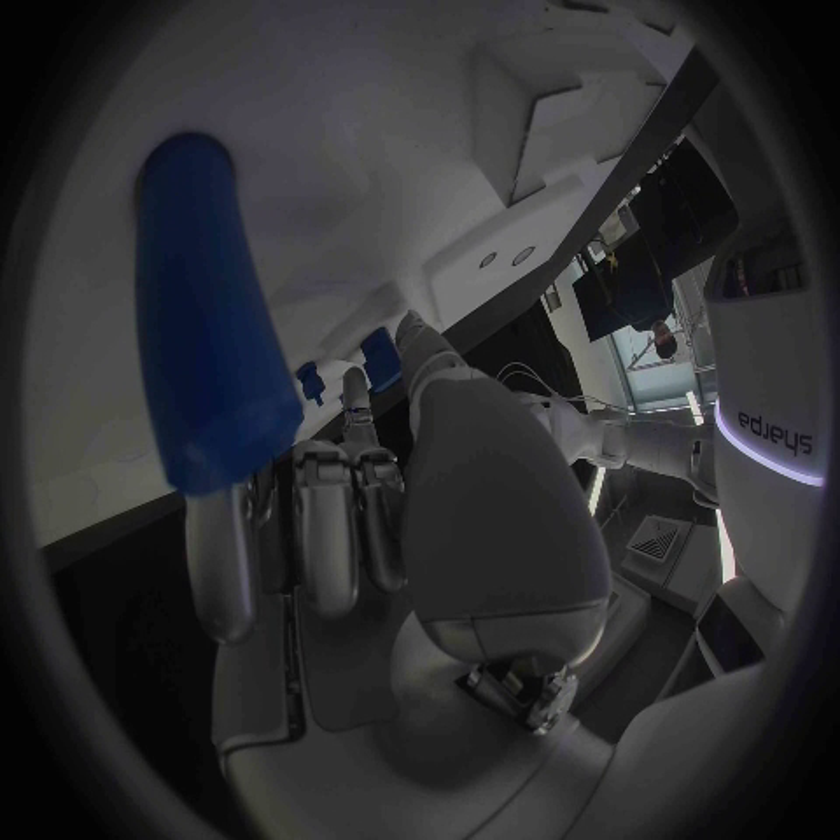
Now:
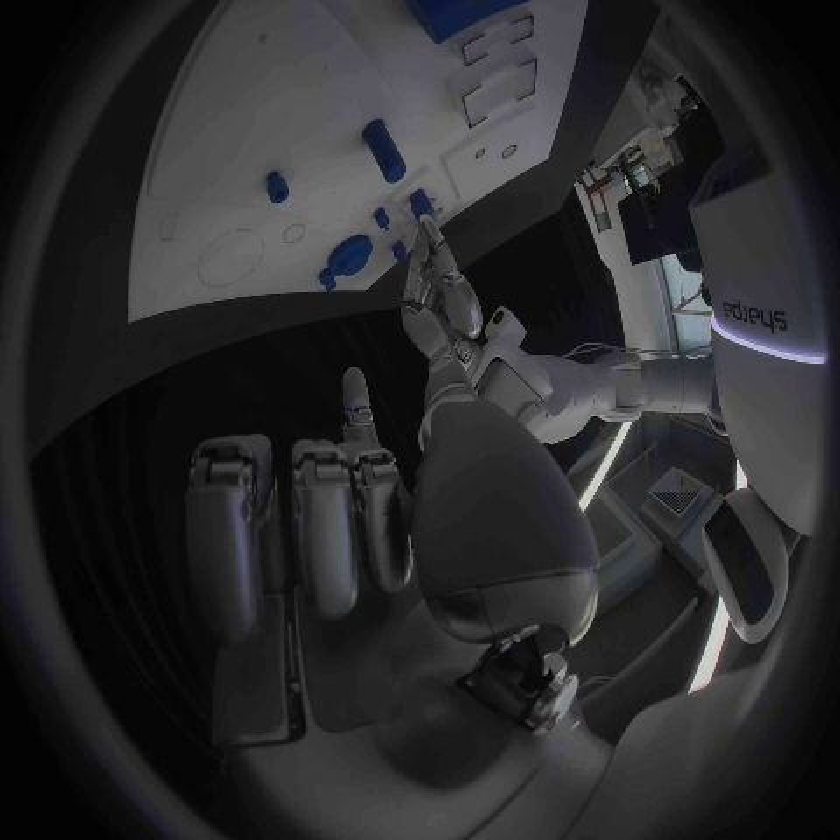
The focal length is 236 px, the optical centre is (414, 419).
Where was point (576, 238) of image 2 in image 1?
[533, 324]
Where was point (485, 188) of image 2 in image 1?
[472, 306]
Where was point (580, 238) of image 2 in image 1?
[537, 323]
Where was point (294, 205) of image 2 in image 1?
[87, 447]
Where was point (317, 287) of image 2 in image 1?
hidden
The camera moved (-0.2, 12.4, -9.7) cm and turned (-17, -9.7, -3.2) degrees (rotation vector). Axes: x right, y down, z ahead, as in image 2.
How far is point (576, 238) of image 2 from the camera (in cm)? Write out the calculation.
Match in image 1: (533, 324)
Lens distortion: too large to triangulate
Depth by eye ≈ 128.2 cm
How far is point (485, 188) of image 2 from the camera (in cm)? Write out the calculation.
Match in image 1: (472, 306)
Lens distortion: too large to triangulate
Depth by eye ≈ 28.1 cm
